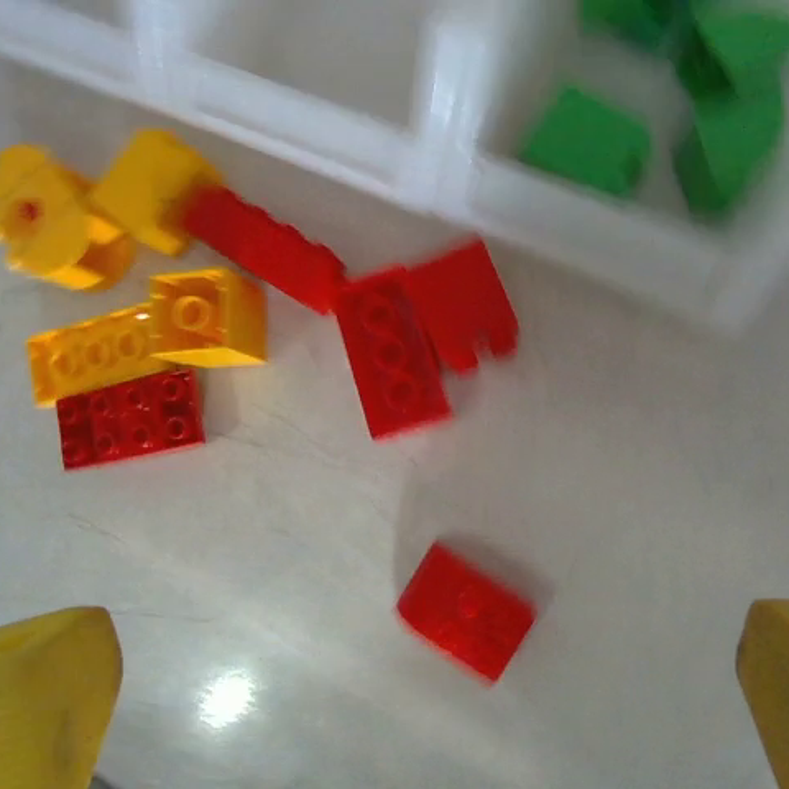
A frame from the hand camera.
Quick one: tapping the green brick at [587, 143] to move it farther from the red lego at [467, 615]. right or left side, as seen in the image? Left.
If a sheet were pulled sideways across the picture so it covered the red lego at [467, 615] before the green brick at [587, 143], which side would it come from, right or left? Left.
